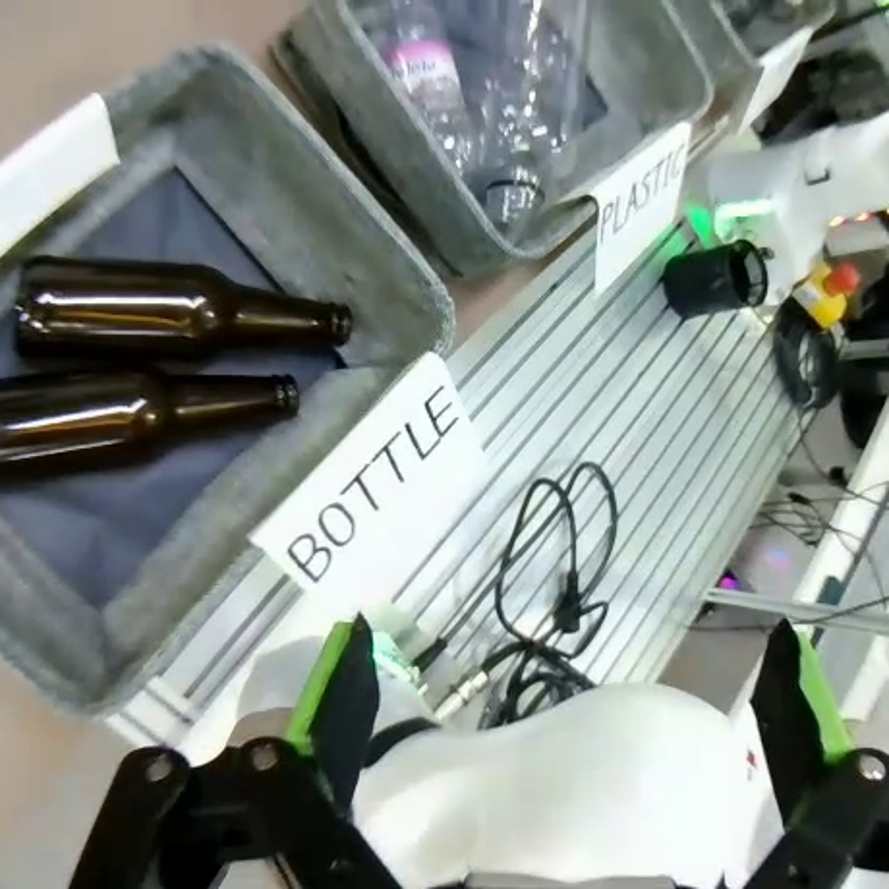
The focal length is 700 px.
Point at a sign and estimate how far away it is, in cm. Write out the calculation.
Location: (383, 470)
Edge pixels: (300, 586), (466, 411)
Apparent size = √((466 - 300)² + (586 - 411)²) = 241 px
Physical size ≈ 12.8 cm
Distance = focal length × physical size / apparent size = 700 × 12.8 / 241 = 37.2 cm
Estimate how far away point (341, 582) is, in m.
0.351
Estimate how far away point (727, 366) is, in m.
0.894
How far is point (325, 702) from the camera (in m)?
0.114
